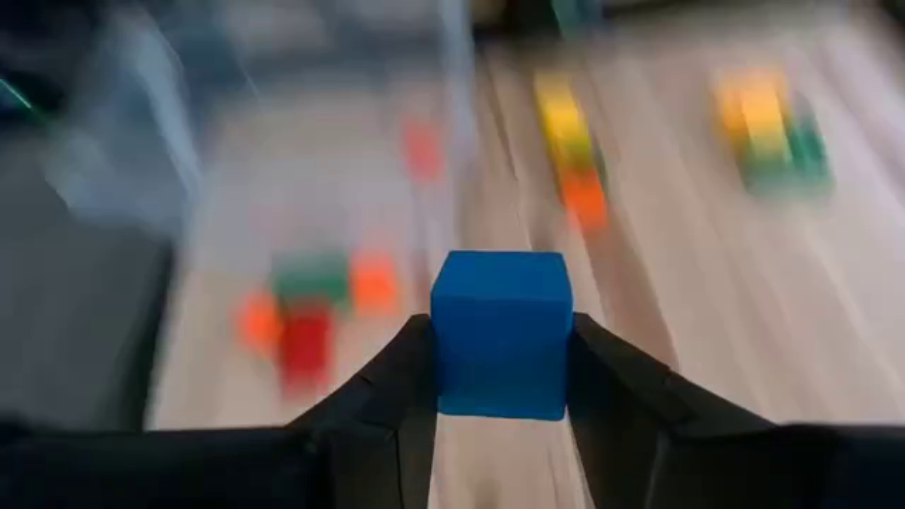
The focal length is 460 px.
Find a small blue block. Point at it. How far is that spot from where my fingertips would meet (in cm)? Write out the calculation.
Where the fingertips would meet: pixel (506, 332), depth ≈ 10.9 cm
Small blue block: pixel (501, 294), depth ≈ 9.4 cm
Ahead = object depth - fingertip depth = 9.4 - 10.9 = -1.5 cm
Right of the fingertips ≈ -0.2 cm
Down from the fingertips ≈ -1.0 cm
Distance = √(ahead² + right² + down²) = √((-1.5)² + (-0.2)² + (-1.0)²) = 1.8 cm
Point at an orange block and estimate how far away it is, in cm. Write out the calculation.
Pixel: (375, 282)
Edges: (351, 283), (398, 283)
Size in the image = 398 - 351 = 47 px
Real size ≈ 4.0 cm
Distance from the camera = focal length × real size / size in the image = 460 × 4.0 / 47 = 39.1 cm
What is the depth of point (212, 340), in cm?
37.3
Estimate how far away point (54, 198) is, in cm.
45.9
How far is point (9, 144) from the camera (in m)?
0.501
